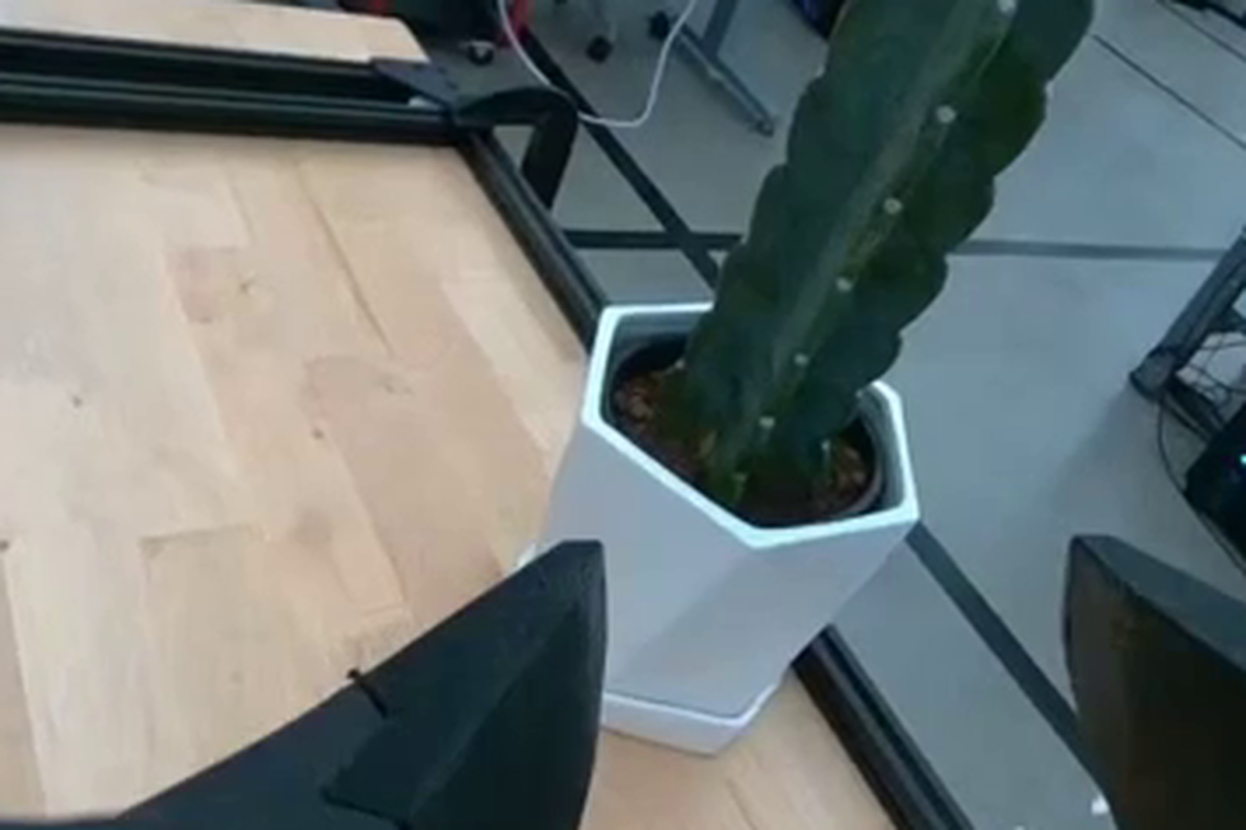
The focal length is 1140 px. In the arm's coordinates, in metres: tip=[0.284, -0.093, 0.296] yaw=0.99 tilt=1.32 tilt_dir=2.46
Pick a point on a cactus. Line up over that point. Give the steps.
Cactus: pixel (911, 124)
Spot straight below the gripper: below the image
Gap right in the image ≈ 0.062 m
Gap up in the image ≈ 0.243 m
Image right, in the arm's axes = (cos(yaw), sin(yaw)) = (cos(0.99), sin(0.99)) = (0.549, 0.836)
Image up, in the arm's axes = (-sin(yaw), cos(yaw)) = (-0.836, 0.549)
Move = gap right * image right + gap up * image up = 0.062 * (0.549, 0.836) + 0.243 * (-0.836, 0.549) = (-0.169, 0.185) m
Goal = tip + move = (0.284, -0.093) + (-0.169, 0.185) = (0.115, 0.092) m
Distance to move = sqrt((-0.169)^2 + 0.185^2) = 0.251 m
Lined up to begin with (within 0.02 m)? 0.251 >= 0.02, so no
